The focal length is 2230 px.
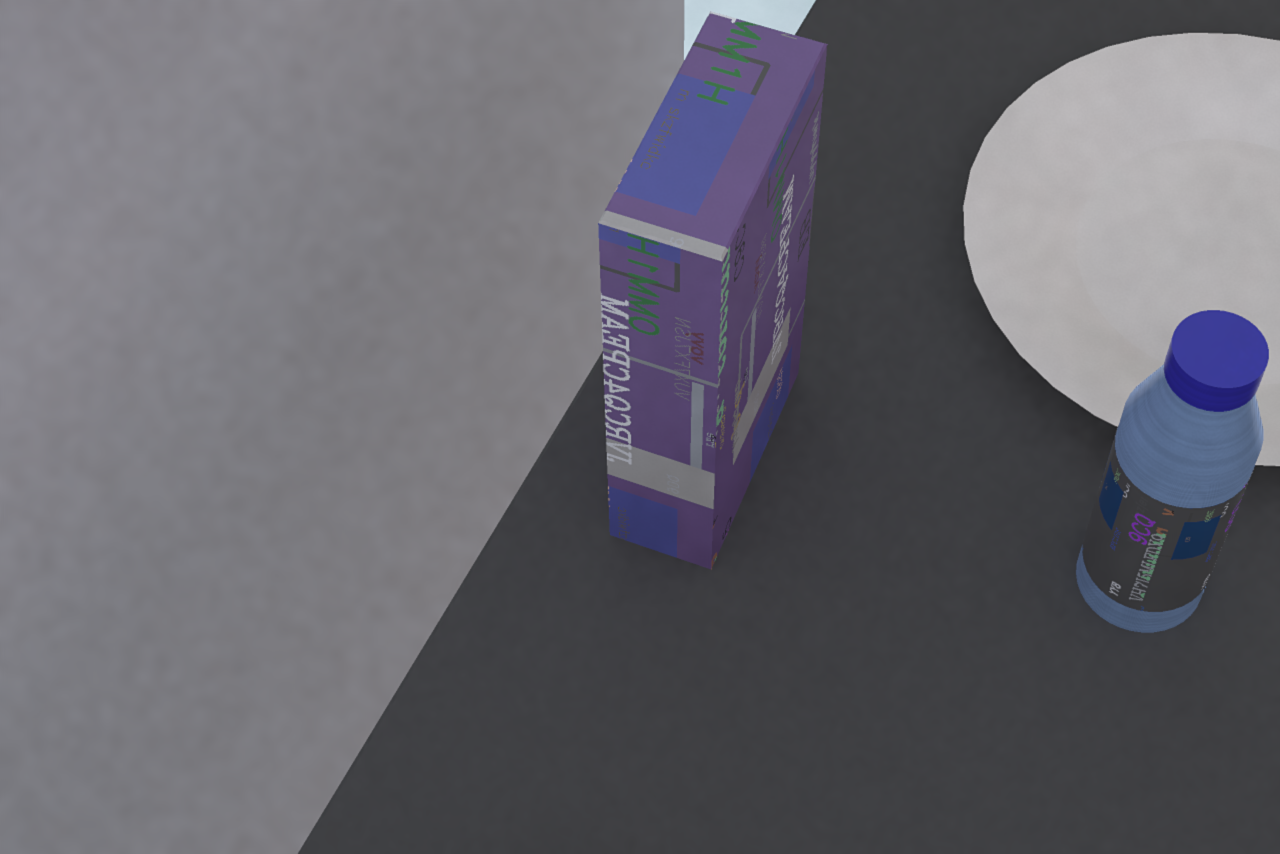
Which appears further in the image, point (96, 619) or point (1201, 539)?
point (96, 619)

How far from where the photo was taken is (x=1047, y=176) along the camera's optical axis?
2.955 feet

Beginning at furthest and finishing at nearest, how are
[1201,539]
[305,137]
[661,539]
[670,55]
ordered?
[670,55] > [305,137] > [661,539] > [1201,539]

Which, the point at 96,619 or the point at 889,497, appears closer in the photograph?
the point at 889,497

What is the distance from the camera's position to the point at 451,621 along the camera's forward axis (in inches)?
31.51

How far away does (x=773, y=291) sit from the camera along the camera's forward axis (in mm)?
755

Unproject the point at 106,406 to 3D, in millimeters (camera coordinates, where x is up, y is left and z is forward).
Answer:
(9, 240, 1002)

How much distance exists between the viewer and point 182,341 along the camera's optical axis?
3.437 ft

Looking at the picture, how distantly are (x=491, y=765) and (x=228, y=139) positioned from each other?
0.376 meters

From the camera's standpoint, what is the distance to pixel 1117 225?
2.935ft

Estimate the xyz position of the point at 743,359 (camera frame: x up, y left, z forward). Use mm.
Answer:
(22, -34, 742)

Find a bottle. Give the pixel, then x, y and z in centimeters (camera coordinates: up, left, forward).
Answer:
(1175, 475), at (-1.6, -17.2, 71.4)

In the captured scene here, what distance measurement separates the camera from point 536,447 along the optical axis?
1629 millimetres

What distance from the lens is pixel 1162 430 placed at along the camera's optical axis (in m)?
0.709

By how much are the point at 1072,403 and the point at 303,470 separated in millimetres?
526

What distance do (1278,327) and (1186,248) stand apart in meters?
0.050

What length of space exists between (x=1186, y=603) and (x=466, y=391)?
2.397 feet

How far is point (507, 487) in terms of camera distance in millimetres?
1600
